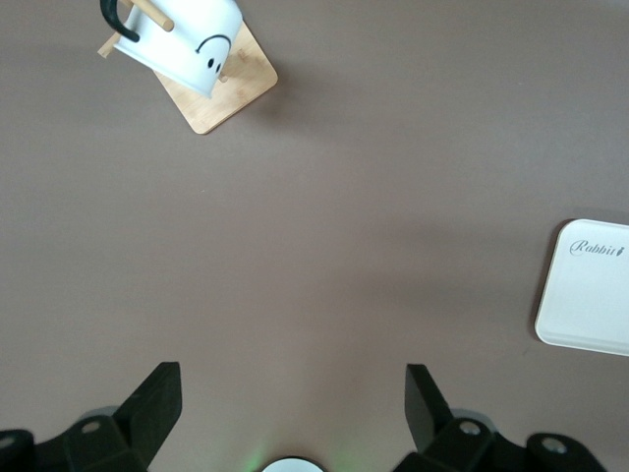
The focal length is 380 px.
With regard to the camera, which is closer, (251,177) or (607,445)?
(251,177)

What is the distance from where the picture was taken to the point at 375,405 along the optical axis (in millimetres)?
696

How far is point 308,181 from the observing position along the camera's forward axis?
0.629 m

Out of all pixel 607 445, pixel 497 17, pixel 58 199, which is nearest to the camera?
pixel 497 17

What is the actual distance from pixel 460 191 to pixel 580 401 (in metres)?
0.446

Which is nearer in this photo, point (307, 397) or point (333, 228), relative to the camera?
point (333, 228)

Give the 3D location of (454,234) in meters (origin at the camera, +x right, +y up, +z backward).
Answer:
(0.229, 0.010, -0.637)

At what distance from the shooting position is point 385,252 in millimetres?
646

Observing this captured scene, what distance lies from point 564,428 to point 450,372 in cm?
24.0

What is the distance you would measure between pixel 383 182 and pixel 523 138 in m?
0.233

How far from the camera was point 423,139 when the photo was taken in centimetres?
61.2

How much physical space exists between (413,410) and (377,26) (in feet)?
1.962

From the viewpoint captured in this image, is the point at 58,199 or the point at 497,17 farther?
the point at 58,199

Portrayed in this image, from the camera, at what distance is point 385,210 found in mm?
634

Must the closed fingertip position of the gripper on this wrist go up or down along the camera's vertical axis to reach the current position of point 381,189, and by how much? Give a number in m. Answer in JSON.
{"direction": "up", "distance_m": 0.146}

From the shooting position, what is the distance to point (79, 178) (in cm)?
64.0

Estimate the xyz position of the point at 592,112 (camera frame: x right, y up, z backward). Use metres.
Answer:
(0.434, 0.202, -0.596)

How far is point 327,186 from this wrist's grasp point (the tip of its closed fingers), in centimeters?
49.0

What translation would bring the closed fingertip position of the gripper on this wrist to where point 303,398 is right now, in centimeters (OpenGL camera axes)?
(-1.6, -22.9, -53.4)

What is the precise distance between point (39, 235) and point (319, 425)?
605 millimetres

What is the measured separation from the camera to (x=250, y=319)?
67.4 cm

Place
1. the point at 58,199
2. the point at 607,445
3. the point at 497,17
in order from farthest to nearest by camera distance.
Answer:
the point at 607,445, the point at 58,199, the point at 497,17

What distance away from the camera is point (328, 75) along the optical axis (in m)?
0.599

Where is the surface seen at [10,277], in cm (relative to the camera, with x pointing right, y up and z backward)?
(-54.9, -6.7, -67.4)

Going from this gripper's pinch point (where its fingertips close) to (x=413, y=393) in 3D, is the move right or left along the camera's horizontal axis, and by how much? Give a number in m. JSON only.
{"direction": "right", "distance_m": 0.045}

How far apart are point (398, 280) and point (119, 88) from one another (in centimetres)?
56.0

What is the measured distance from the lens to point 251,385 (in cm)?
69.7
